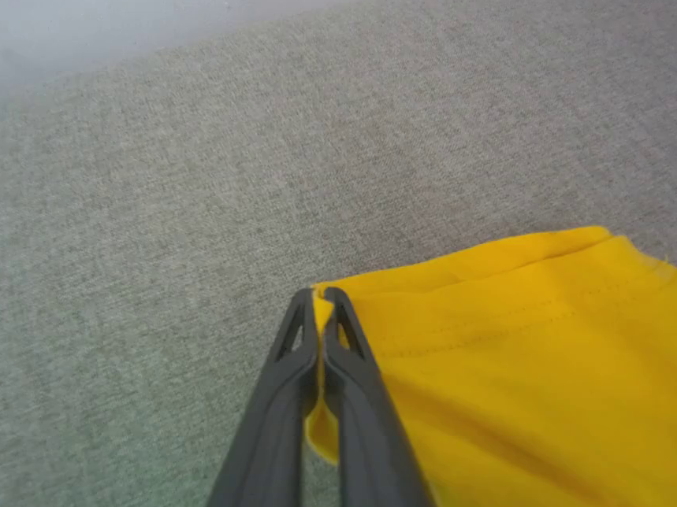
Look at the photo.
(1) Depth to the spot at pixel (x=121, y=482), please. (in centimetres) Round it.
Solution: 10 centimetres
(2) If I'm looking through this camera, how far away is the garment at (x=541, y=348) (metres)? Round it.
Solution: 0.12 metres
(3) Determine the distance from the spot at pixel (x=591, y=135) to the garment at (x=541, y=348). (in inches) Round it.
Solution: 4 inches
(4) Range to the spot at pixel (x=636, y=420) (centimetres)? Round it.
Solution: 11 centimetres
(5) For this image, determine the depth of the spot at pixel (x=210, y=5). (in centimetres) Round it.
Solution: 26 centimetres
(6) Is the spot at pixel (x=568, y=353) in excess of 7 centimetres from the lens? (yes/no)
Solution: Yes
